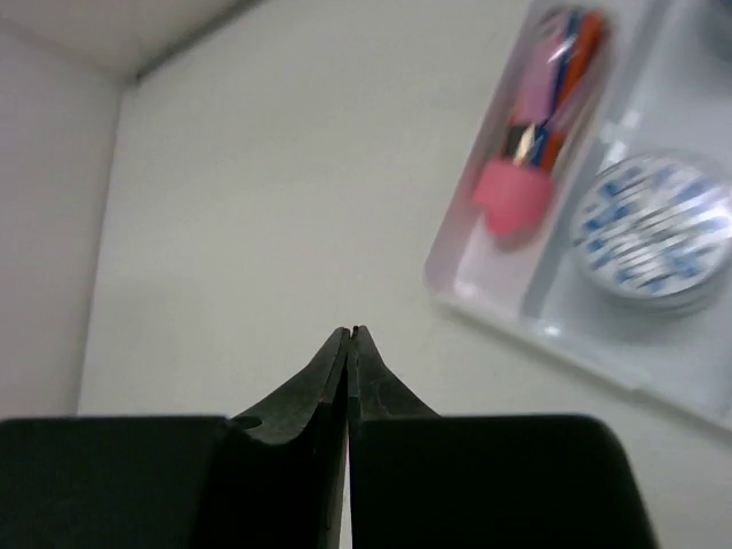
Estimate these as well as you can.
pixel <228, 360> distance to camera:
46.3 cm
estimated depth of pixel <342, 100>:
41.8 cm
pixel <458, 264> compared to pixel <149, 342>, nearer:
pixel <458, 264>
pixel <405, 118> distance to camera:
36.8 cm
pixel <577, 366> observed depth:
26.1 cm
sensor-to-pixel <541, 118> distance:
25.5 cm
